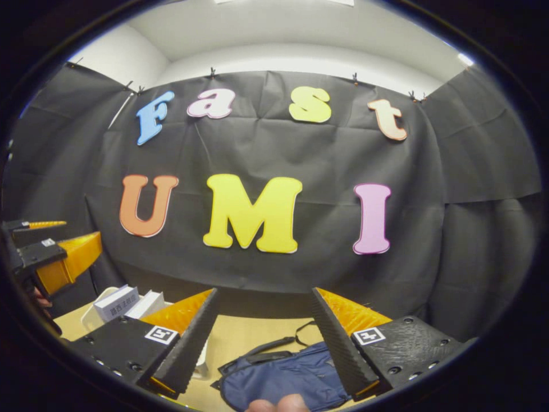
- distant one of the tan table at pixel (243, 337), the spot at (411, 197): spot at (411, 197)
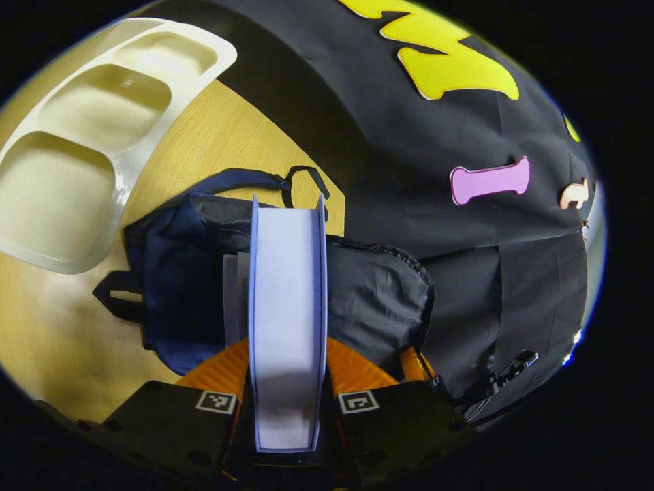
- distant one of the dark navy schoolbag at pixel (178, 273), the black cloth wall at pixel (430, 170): black cloth wall
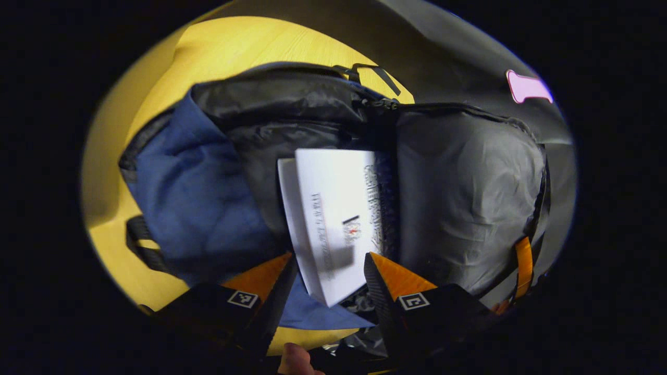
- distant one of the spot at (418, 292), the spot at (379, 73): spot at (379, 73)
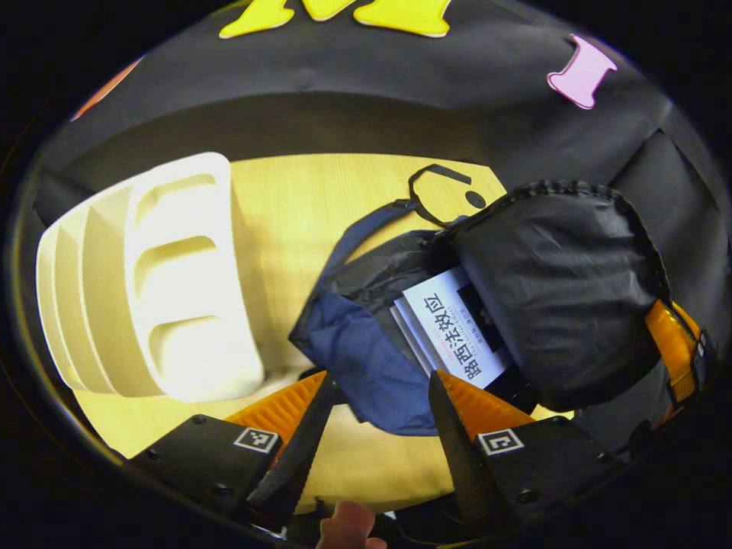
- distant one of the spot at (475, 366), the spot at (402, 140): spot at (402, 140)
